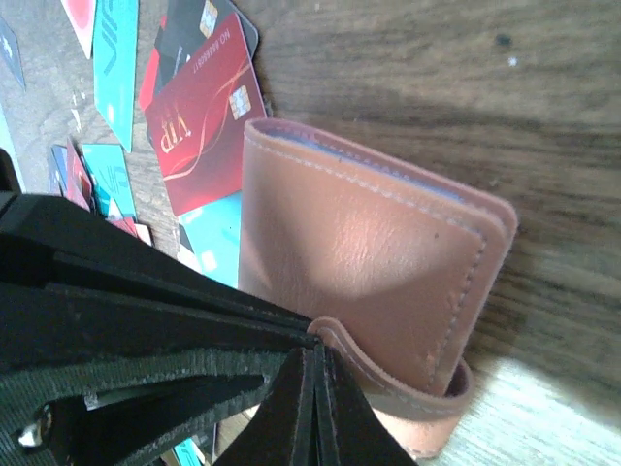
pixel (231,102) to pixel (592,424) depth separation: 5.6 cm
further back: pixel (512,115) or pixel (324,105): Pixel (324,105)
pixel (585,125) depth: 6.6 cm
